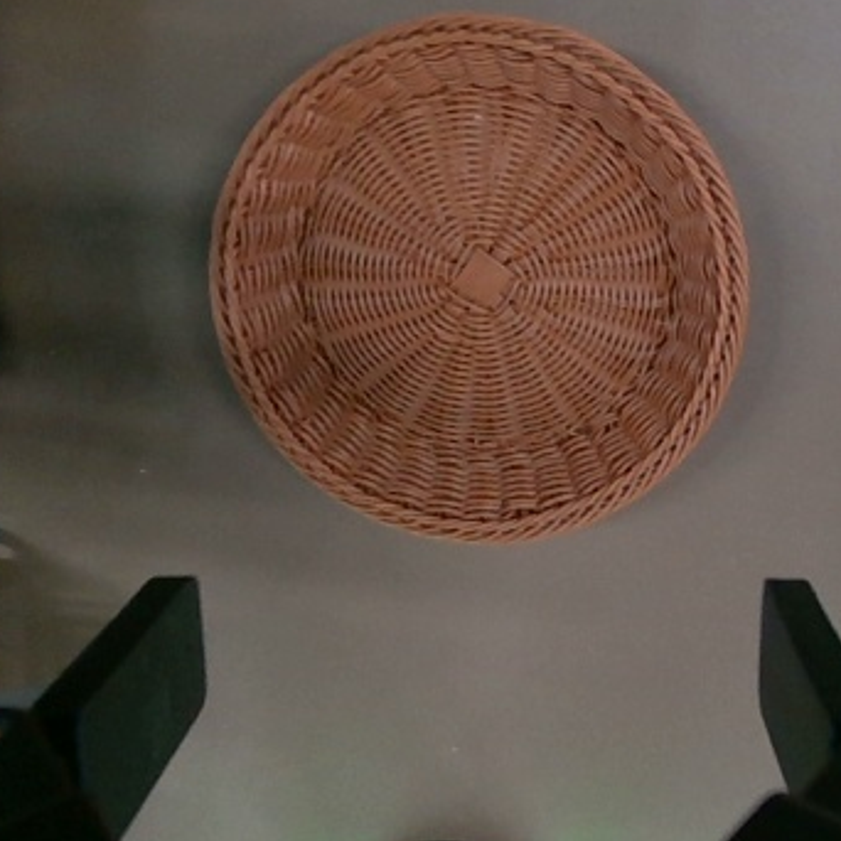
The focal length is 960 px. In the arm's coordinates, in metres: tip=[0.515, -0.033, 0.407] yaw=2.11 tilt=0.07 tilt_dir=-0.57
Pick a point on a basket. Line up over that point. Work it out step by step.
Basket: at (480, 281)
Going straight down, the gripper lands at: (576, 245)
Error right in the picture ≈ -0.056 m
Error up in the picture ≈ -0.021 m
Picture right, in the arm's axes = (cos(yaw), sin(yaw)) = (cos(2.11), sin(2.11)) = (-0.513, 0.858)
Picture up, in the arm's axes = (-sin(yaw), cos(yaw)) = (-0.858, -0.513)
Move = error right × picture right + error up × picture up = -0.056 × (-0.513, 0.858) + (-0.021) × (-0.858, -0.513) = (0.047, -0.037) m
New position = tip + move = (0.515, -0.033) + (0.047, -0.037) = (0.562, -0.070) m
Length of the move = √(0.047² + (-0.037)²) = 0.060 m
Lined up before moving (within 0.02 m)? 0.060 ≥ 0.02, so no
